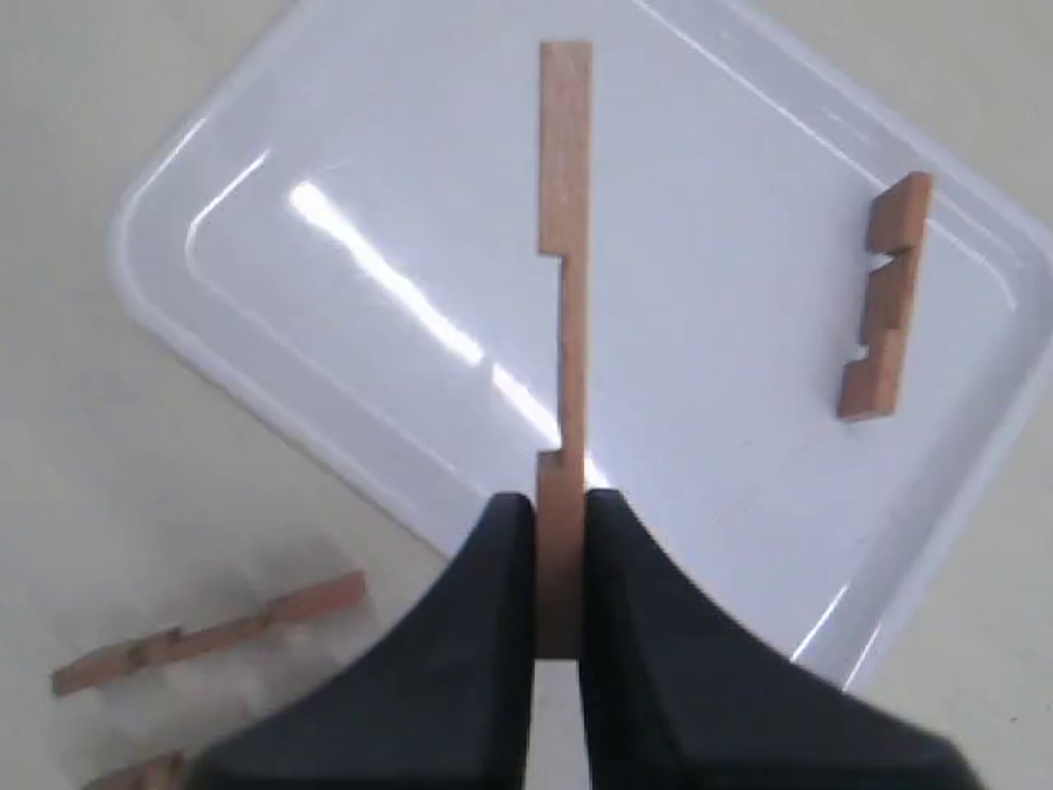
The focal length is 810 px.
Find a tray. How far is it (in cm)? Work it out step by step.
Location: (326, 242)
Edge pixels: (269, 36), (950, 543)
Size in the image = √((950 - 269)² + (543 - 36)²) = 849 px
Real size ≈ 27.0 cm
Depth = focal length · real size / size in the image = 810 · 27.0 / 849 = 25.8 cm
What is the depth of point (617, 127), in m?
0.27
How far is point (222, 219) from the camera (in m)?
0.25
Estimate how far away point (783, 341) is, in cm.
26.7
